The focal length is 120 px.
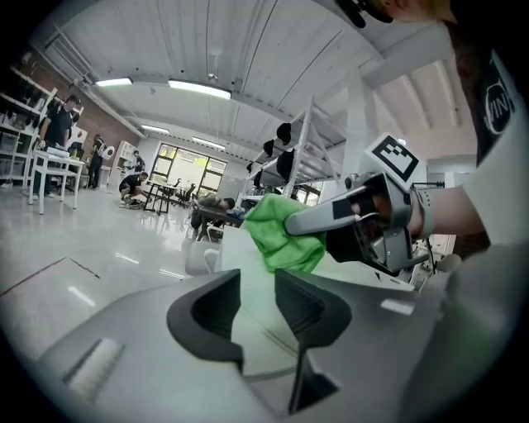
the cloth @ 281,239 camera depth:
0.16 metres
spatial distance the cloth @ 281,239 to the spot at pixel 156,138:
6.36 metres
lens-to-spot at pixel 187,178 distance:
4.26 metres
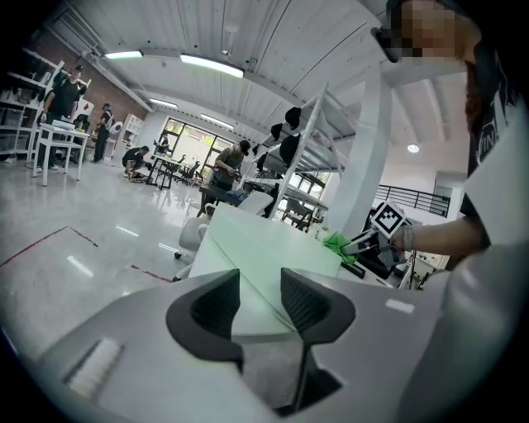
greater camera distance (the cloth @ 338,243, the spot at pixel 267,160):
The spot at pixel 267,160
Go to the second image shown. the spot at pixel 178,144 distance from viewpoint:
3.87 metres
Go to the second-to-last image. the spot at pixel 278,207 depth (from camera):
0.16 metres
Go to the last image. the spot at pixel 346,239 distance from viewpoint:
0.32 metres
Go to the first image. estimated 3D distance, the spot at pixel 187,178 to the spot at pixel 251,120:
3.17 metres
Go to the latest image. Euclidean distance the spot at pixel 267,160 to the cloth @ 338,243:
1.84 metres
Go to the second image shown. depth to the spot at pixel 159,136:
3.73 metres
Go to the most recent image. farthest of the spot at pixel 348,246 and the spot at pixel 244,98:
The spot at pixel 244,98
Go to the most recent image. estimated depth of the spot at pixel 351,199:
0.78 metres
